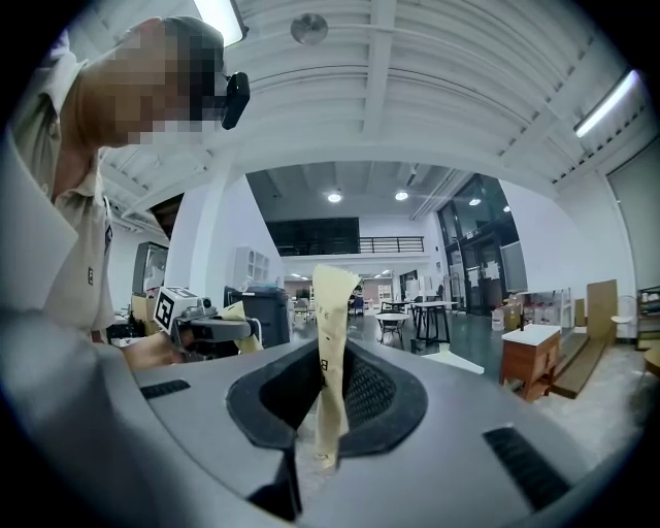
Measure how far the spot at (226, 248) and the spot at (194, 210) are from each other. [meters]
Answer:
1.01 m
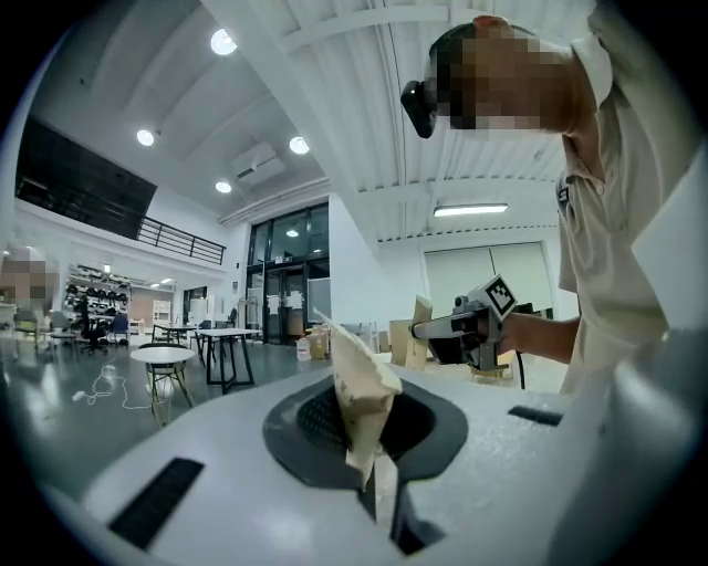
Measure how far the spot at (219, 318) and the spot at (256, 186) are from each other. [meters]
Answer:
4.97 m
